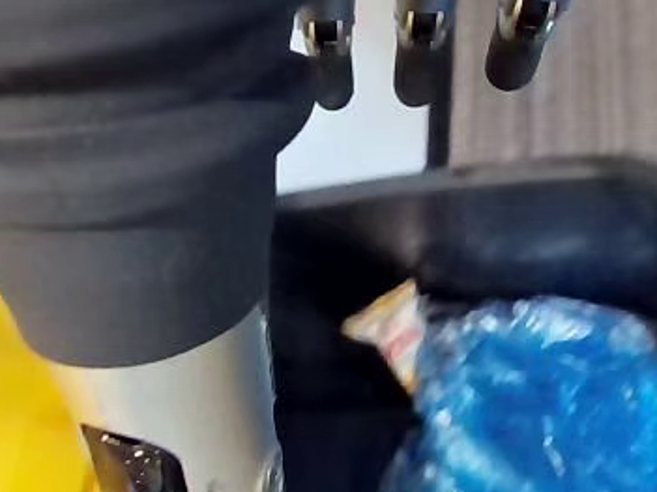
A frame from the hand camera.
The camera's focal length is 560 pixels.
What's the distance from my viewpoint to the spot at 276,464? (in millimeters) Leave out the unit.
80
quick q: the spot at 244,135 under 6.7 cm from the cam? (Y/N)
Y.
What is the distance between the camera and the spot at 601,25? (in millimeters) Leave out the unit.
592
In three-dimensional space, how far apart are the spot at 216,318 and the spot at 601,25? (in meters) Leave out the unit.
0.660
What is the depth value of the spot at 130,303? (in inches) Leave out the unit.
2.2
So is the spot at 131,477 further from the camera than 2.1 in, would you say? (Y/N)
Y.
